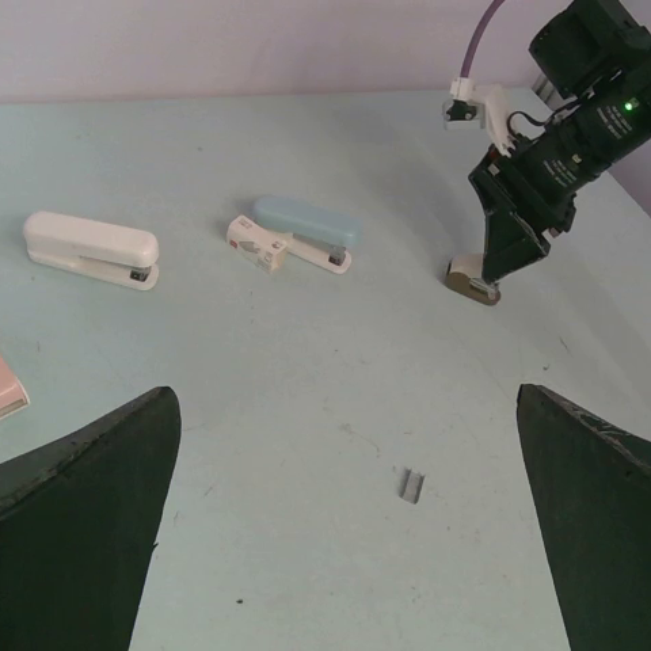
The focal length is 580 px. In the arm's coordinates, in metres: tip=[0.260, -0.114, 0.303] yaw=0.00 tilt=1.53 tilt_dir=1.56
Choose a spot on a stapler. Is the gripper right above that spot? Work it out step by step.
Stapler: at (107, 251)
Going straight down, the gripper lands at: (214, 621)
Gap right in the picture ~ -0.125 m
Gap up in the picture ~ 0.253 m
Picture right, in the arm's axes = (cos(yaw), sin(yaw)) = (cos(0.00), sin(0.00)) = (1.000, 0.000)
Picture up, in the arm's axes = (-sin(yaw), cos(yaw)) = (0.000, 1.000)
Move = gap right * picture right + gap up * picture up = -0.125 * (1.000, 0.000) + 0.253 * (0.000, 1.000) = (-0.125, 0.253) m
New position = tip + move = (0.260, -0.114) + (-0.125, 0.253) = (0.135, 0.139) m
Length of the move = sqrt((-0.125)**2 + 0.253**2) = 0.282 m
Lined up (within 0.02 m)? 0.282 >= 0.02, so no
